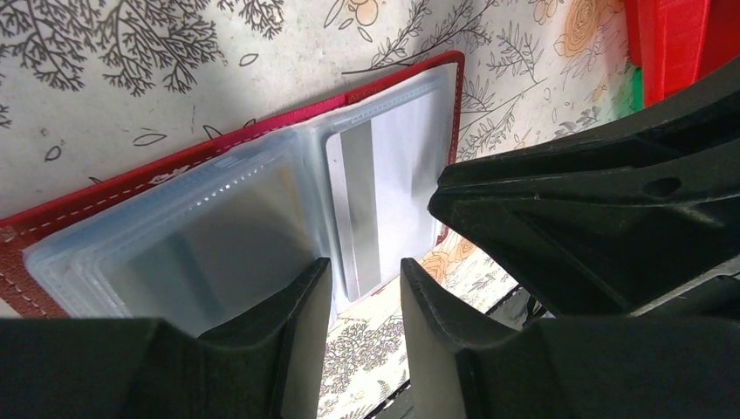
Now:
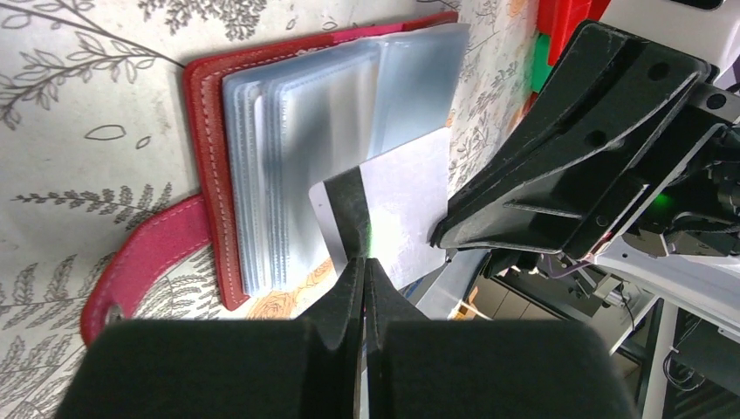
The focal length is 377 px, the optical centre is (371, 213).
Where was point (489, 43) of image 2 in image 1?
[530, 95]
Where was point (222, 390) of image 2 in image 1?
on the gripper
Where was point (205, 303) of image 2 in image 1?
out of view
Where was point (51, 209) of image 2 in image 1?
out of view
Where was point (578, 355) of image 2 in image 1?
on the gripper
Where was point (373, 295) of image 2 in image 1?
on the gripper
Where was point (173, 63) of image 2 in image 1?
out of view
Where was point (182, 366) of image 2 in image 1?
on the gripper
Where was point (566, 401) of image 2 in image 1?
on the gripper
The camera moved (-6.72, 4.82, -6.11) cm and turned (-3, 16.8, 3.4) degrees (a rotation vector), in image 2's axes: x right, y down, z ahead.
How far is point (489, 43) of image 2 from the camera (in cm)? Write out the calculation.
In image 1: (530, 95)
Lens distortion: small
Without the rotation = (530, 95) rotated by (3, -16.8, -3.4) degrees = (406, 77)
Parallax in x = 406 − 489 = -83 px
Pixels from centre = 406 − 371 = 35 px
Depth = (focal length × move right − pixels from centre × move ahead) / parallax = (377 × (-6.72) − 35 × (-6.11)) / (-83) = (-2533.44 − (-213.85)) / (-83) = -2319.59 / (-83) = 27.9 cm
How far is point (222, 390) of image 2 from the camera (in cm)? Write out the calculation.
In image 1: it moves with the camera, so can't triangulate
Depth ≈ 3.0 cm
